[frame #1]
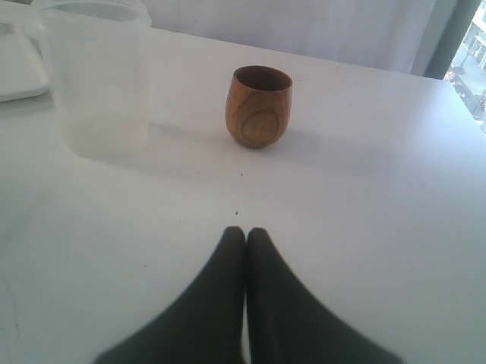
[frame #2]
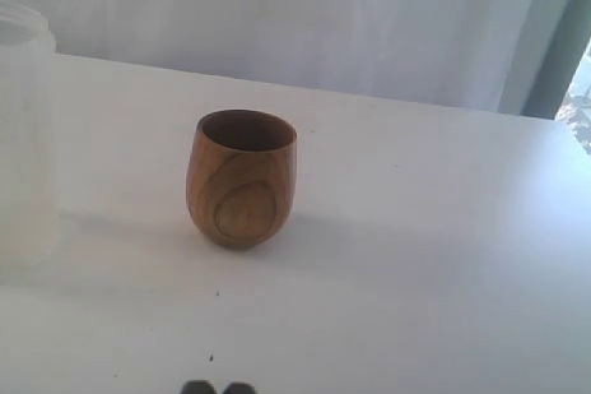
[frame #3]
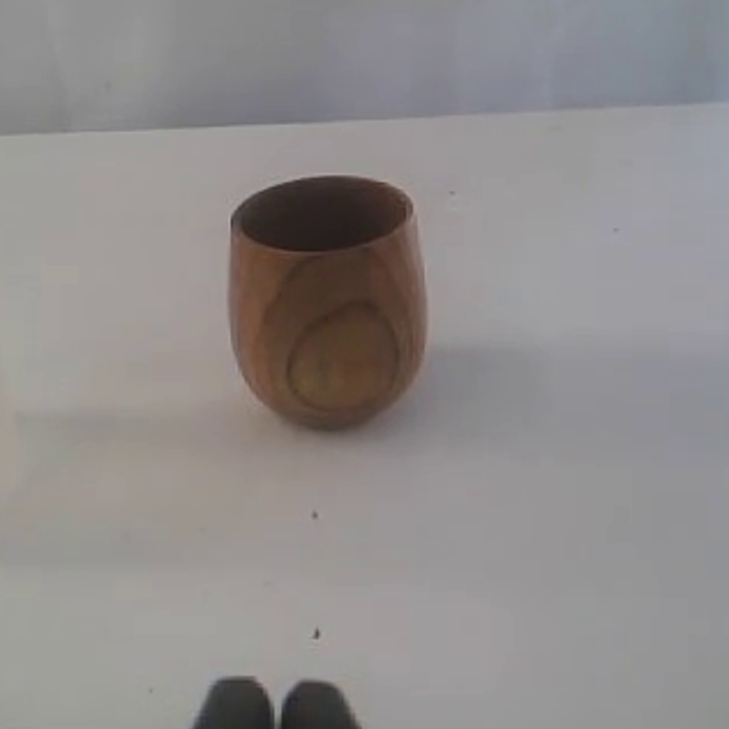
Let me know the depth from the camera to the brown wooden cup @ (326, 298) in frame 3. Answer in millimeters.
419 millimeters

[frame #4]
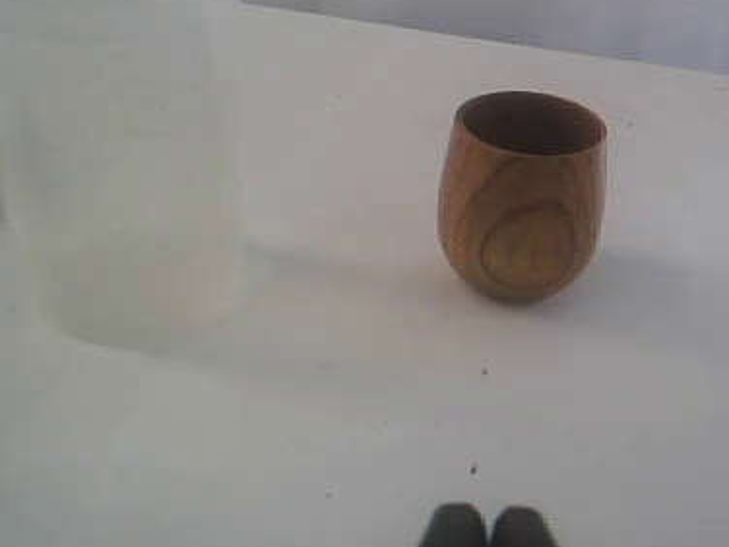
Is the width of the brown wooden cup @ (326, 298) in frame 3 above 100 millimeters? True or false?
False

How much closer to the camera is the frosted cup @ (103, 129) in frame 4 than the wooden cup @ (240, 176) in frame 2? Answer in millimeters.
59 millimeters

